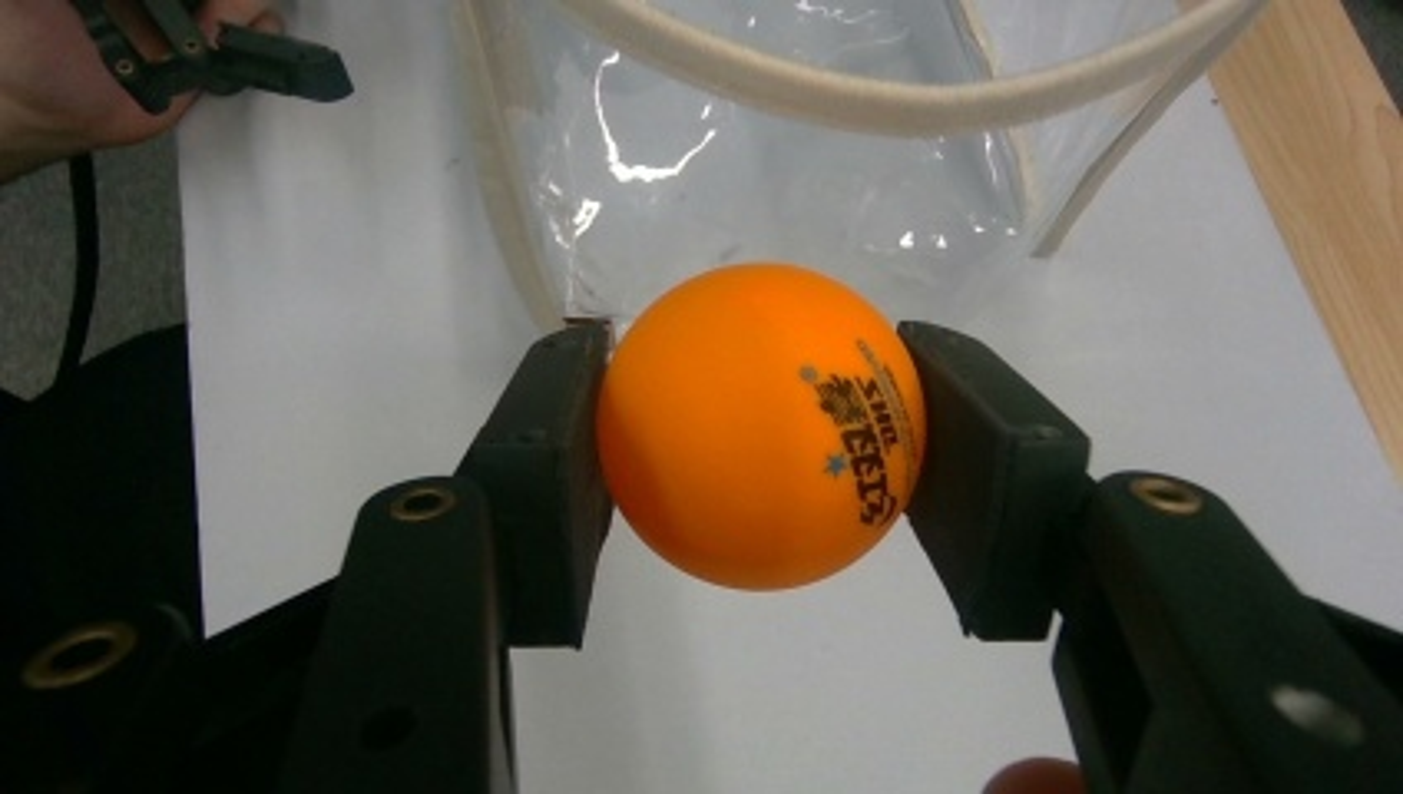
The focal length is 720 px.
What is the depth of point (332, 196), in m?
0.338
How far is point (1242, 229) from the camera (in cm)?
32.1
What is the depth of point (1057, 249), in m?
0.321
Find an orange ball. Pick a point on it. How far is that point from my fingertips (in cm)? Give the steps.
Where the fingertips would meet: at (756, 452), depth: about 11.2 cm
Orange ball: at (762, 425), depth: about 8.4 cm
Forward = object depth - fingertip depth = 8.4 - 11.2 = -2.8 cm
Right of the fingertips: about -0.2 cm
Down from the fingertips: about -0.5 cm
Distance = sqrt(forward^2 + right^2 + down^2) = sqrt((-2.8)^2 + (-0.2)^2 + (-0.5)^2) = 2.9 cm
